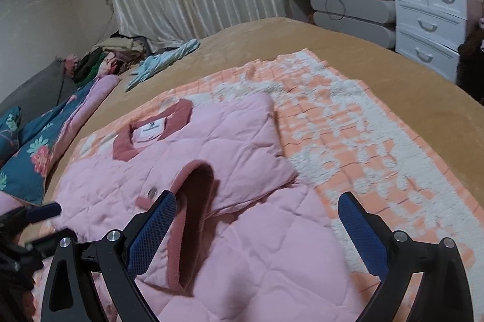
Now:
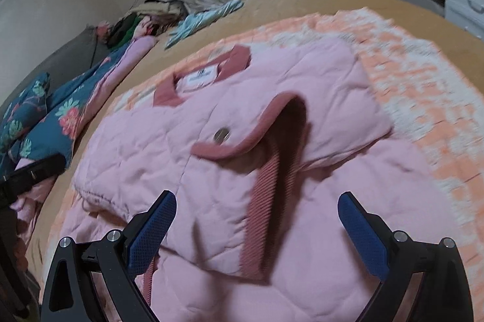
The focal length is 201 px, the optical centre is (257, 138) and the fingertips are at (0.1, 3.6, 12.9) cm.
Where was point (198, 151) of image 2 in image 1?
[139, 203]
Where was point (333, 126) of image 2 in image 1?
[235, 183]
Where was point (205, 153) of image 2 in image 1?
[143, 205]
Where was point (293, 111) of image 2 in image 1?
[203, 173]
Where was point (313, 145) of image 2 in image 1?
[220, 197]
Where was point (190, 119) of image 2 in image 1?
[135, 177]
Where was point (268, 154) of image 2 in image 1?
[181, 206]
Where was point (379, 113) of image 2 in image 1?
[278, 167]
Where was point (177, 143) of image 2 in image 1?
[127, 196]
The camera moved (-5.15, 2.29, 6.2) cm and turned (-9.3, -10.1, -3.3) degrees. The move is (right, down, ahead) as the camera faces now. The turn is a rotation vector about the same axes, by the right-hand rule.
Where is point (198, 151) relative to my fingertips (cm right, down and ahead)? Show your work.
In image 1: (139, 203)
Lens distortion: too large to triangulate
Depth ≈ 15.8 cm
Right of the camera ≈ -4.8 cm
Down from the camera ≈ 1.1 cm
From the fingertips = (right, down, depth) - fingertips = (-4.8, 1.1, 15.8) - (0.1, 3.6, 12.9) = (-4.9, -2.5, 2.9) cm
Would closing now pinch that exact spot? no
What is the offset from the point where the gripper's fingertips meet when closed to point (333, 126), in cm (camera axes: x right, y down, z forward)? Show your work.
In image 1: (235, 183)
Lens distortion: too large to triangulate
Depth ≈ 16.3 cm
Right of the camera ≈ 6.6 cm
Down from the camera ≈ -1.0 cm
From the fingertips = (right, down, depth) - fingertips = (6.6, -1.0, 16.3) - (0.1, 3.6, 12.9) = (6.5, -4.6, 3.4) cm
Would closing now pinch that exact spot? no
